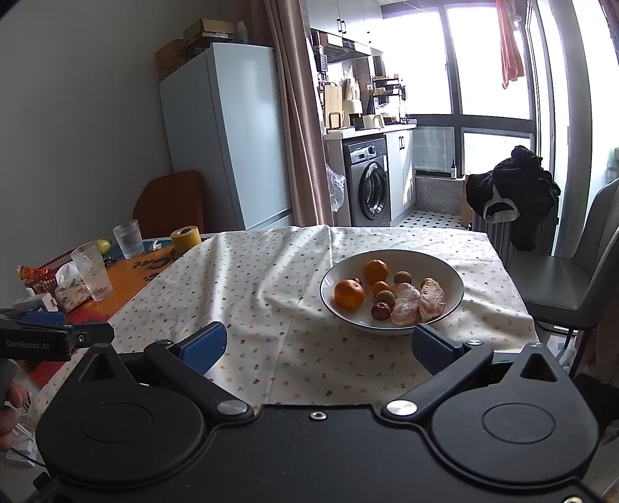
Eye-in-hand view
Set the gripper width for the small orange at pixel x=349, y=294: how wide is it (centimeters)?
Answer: approximately 4.2 cm
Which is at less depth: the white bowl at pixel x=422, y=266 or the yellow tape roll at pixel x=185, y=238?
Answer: the white bowl
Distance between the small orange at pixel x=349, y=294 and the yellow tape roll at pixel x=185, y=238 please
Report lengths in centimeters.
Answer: approximately 50.2 cm
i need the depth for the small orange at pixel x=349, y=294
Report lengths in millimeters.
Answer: approximately 394 mm
